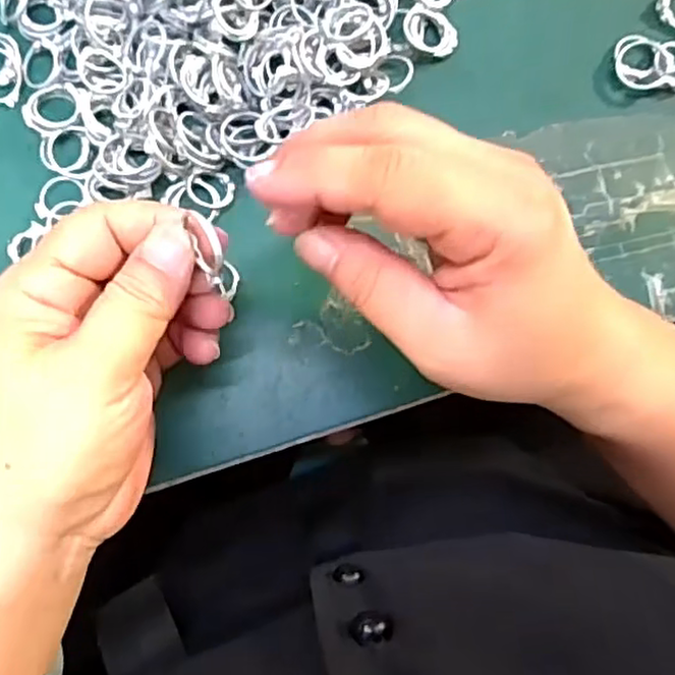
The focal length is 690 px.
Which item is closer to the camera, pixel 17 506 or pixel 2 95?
pixel 17 506

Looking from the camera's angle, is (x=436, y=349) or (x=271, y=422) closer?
(x=436, y=349)

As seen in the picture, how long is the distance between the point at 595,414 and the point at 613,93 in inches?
6.25

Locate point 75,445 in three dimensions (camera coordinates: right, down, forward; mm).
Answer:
(-72, 30, 185)

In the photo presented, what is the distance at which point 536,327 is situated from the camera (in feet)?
0.661

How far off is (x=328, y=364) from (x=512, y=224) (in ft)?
0.388

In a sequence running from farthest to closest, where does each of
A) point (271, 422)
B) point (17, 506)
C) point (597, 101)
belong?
1. point (597, 101)
2. point (271, 422)
3. point (17, 506)

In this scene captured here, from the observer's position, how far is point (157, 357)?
25.2cm

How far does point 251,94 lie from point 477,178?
14.4cm

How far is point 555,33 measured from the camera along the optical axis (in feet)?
1.032

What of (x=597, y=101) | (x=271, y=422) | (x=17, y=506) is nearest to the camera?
(x=17, y=506)

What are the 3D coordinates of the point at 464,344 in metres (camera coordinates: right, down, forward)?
(0.037, 0.002, 0.203)

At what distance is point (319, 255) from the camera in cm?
21.5

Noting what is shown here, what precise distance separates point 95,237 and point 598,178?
21.0cm

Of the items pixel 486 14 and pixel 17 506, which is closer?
pixel 17 506

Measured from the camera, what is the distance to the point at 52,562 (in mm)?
201

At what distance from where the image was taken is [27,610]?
0.201m

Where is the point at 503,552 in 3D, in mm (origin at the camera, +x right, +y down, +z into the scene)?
(56, 73, 234)

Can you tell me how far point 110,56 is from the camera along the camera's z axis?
290mm

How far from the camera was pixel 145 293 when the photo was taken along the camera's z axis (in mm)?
203

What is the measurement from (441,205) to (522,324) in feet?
0.140

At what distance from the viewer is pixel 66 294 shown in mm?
206

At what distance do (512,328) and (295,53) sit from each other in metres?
0.156
